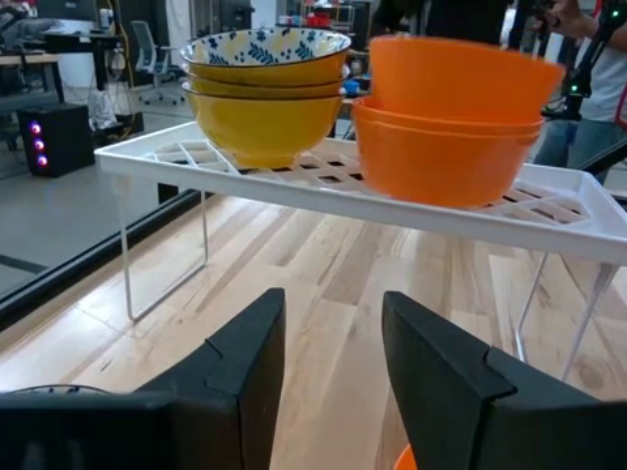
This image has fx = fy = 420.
- Distance of the plain orange bowl near (444, 78) from the gripper fingertips? In centimetres, please. Digits only.
= 17.1
- Does the TCP fall short of the patterned bowl near (203, 85) after 40 cm along its heading?
= No.
- Lateral offset direction of the patterned bowl near (203, 85) relative to the TCP: left or right?
= left
- up or down, gripper frame, gripper line to the patterned bowl near (203, 85), how far
In centimetres, please. Digits only. Positive means up.
= 5.6
